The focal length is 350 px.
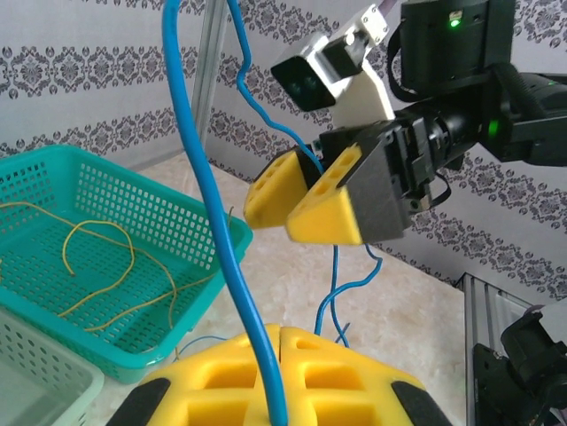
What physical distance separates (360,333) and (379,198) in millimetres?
401

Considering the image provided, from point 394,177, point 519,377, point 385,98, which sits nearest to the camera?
point 394,177

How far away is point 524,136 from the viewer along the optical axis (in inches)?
9.40

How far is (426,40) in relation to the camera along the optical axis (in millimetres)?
232

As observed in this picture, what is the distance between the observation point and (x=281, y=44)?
73.8cm

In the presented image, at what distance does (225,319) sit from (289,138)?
1.557ft

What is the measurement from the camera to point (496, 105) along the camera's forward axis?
248mm

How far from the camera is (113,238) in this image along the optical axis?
54.6cm

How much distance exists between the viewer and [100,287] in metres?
0.468

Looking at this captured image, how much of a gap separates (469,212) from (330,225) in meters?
0.635

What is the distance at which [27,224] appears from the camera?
20.03 inches

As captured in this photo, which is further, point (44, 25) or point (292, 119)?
point (292, 119)

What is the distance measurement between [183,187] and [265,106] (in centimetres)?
27.1

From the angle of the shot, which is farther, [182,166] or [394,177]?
[182,166]

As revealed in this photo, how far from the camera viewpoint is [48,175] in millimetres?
527

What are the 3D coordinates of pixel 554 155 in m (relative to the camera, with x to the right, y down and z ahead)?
(0.195, -0.042, 0.243)

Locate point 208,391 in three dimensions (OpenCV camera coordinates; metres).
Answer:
(-0.012, 0.030, 0.060)
